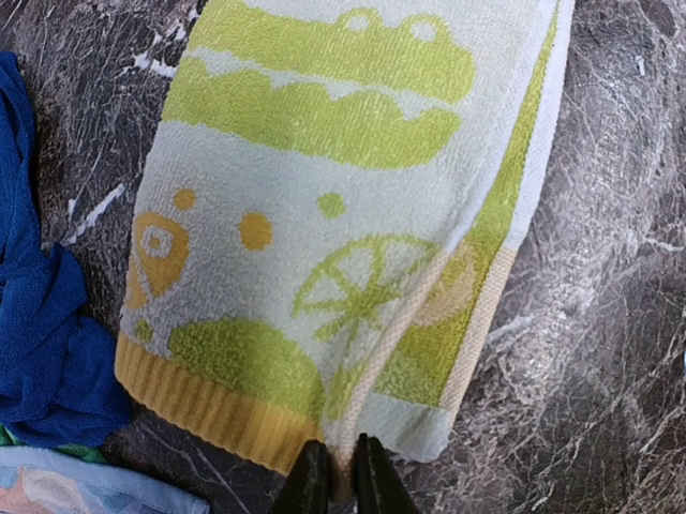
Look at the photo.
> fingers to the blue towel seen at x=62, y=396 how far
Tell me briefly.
Distance is 15.0 centimeters.
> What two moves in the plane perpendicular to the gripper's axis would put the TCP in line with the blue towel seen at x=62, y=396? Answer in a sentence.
It's 14.0 centimeters left and 3.5 centimeters down in the gripper's frame.
